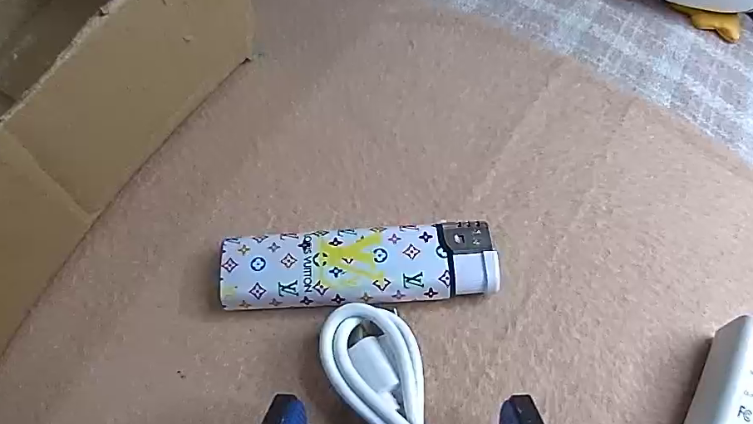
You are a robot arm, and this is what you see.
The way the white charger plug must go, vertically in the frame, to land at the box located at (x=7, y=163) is up.
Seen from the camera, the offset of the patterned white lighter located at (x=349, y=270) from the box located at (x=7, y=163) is 93 millimetres right, 29 millimetres down and 37 millimetres forward.
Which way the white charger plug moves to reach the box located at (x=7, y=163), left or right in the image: left.
